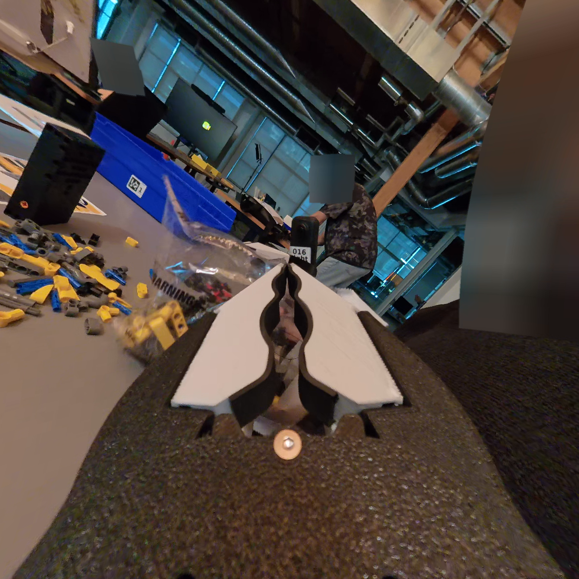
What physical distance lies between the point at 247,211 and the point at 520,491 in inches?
72.49

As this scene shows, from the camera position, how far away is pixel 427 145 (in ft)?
8.862

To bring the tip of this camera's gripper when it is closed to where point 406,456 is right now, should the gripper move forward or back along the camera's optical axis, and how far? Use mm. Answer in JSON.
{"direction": "back", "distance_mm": 102}

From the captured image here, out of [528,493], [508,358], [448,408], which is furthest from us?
[508,358]

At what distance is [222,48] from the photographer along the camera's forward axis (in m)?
4.760

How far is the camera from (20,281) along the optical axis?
0.193m

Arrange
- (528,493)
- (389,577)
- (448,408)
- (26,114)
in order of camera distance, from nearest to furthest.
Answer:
(389,577), (448,408), (528,493), (26,114)

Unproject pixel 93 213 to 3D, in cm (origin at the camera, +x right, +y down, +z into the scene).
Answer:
(-29.8, -11.5, 36.9)

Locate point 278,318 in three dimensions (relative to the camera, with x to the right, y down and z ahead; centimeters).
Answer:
(-0.5, 1.4, 11.5)

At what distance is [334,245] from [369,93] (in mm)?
3305

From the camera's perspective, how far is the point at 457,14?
7.707 feet

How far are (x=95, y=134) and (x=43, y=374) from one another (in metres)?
0.573

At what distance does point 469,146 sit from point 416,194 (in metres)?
1.573

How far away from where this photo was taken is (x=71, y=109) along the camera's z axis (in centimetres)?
169.1

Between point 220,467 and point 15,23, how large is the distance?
0.532 m

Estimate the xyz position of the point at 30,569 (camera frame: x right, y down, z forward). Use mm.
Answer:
(-42, 46, 40)

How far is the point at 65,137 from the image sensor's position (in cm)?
23.2

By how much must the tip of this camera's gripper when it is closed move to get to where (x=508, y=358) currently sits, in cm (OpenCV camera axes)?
(18.8, 7.3, 5.6)

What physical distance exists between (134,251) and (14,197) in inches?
5.07

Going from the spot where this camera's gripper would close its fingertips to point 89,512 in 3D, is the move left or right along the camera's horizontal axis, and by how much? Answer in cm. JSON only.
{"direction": "left", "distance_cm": 3.7}

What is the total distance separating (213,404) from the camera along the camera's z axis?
6.3 cm

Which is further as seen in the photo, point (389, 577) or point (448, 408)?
point (448, 408)

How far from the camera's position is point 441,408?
0.063 m

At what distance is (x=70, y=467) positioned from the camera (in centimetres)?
13.0

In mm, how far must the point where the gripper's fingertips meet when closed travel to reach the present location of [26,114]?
775

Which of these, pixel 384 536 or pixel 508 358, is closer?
pixel 384 536
